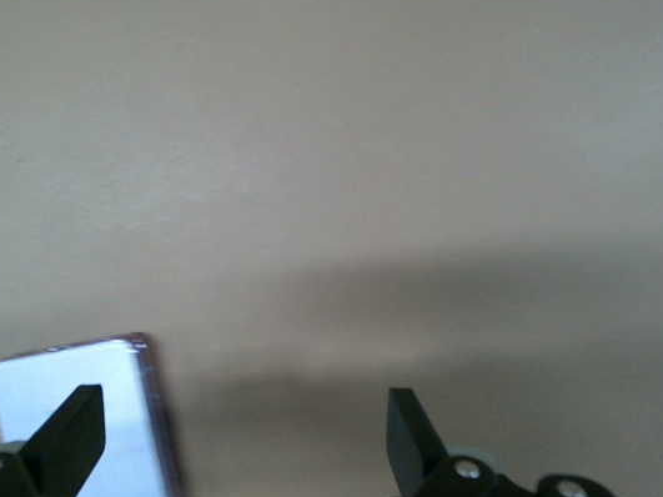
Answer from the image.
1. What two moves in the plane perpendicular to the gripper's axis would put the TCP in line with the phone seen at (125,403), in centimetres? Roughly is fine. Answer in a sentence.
The alignment correction needed for the phone seen at (125,403) in the end effector's frame is 6 centimetres to the left and 3 centimetres down.
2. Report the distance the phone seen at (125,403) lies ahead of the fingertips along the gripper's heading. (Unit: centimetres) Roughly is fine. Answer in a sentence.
Ignoring sideways offset, the phone seen at (125,403) is ahead of the fingertips along the gripper's pointing direction by 6 centimetres.
